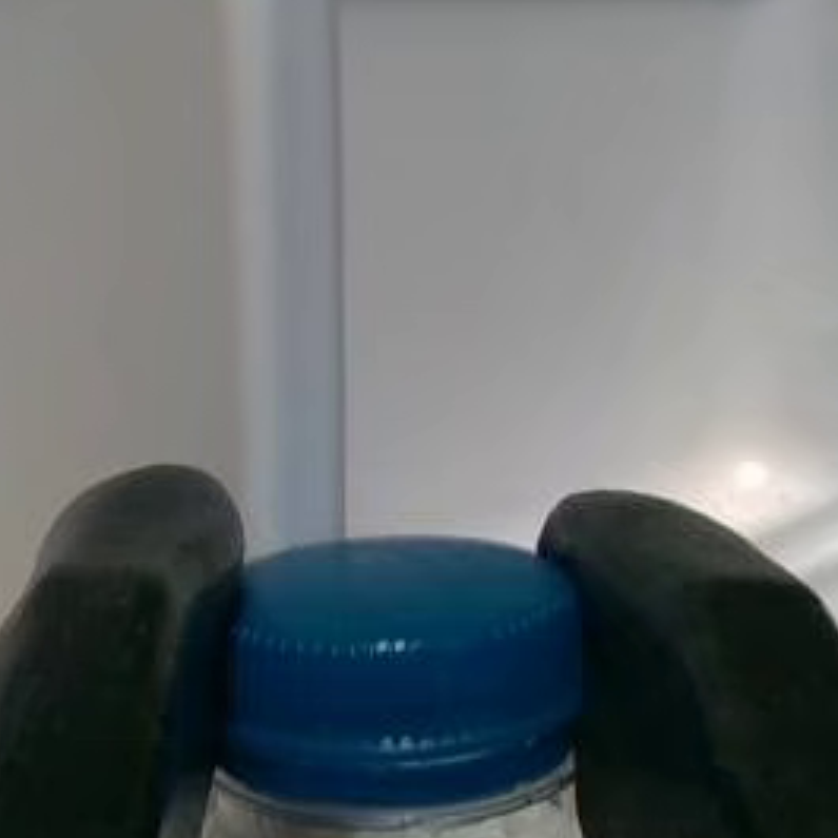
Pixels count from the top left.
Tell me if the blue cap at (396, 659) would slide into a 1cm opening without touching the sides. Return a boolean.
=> False
